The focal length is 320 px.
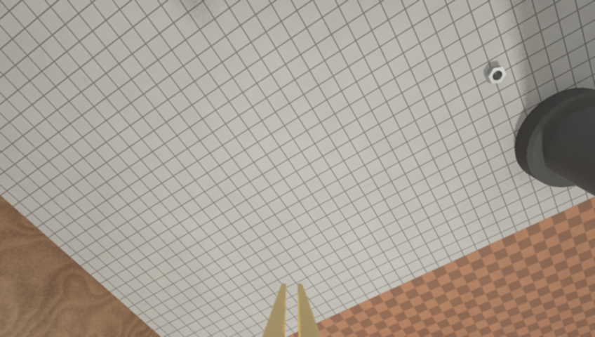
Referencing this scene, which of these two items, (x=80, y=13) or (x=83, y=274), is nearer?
(x=80, y=13)

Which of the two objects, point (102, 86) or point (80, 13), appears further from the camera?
point (102, 86)

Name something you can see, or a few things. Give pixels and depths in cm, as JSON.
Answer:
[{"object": "nut", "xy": [498, 77], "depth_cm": 27.0}]

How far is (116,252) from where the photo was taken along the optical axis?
0.340 metres

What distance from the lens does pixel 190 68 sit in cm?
26.7

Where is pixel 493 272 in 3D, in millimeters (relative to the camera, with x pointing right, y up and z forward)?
(826, -439, 1328)

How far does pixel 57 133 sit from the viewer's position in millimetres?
287

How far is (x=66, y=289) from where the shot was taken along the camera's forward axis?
0.387 m

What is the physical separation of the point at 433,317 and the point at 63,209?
153.4cm

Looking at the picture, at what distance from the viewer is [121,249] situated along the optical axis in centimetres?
33.9

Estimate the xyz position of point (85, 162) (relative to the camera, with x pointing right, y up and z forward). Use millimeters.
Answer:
(-200, 6, 299)

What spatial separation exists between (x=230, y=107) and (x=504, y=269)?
1.472m

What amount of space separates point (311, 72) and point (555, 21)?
0.661ft

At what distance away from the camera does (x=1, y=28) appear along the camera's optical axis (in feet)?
0.828

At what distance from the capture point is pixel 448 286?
135.3 centimetres

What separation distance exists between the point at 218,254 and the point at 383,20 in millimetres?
278

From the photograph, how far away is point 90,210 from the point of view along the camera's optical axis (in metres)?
0.319

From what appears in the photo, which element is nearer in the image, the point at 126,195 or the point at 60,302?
the point at 126,195
